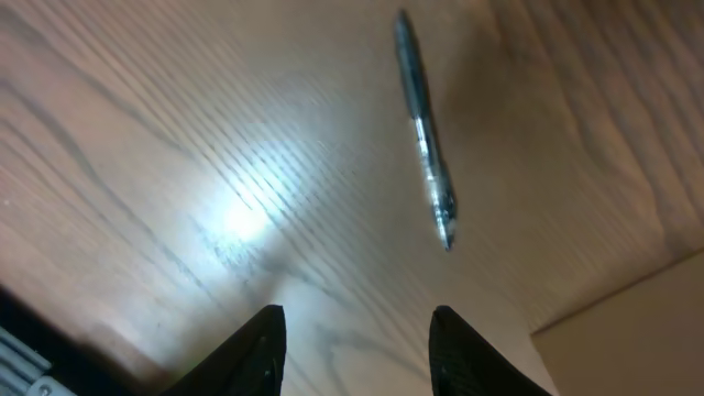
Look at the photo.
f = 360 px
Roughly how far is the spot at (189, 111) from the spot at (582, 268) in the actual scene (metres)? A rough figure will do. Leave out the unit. 0.27
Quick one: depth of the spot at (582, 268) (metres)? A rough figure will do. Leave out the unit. 0.23
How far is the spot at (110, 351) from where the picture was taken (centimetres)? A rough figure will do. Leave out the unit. 30
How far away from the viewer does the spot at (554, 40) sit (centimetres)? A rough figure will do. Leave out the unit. 19
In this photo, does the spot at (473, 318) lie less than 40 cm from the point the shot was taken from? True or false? True.
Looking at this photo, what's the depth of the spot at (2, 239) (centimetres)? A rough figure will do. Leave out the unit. 27
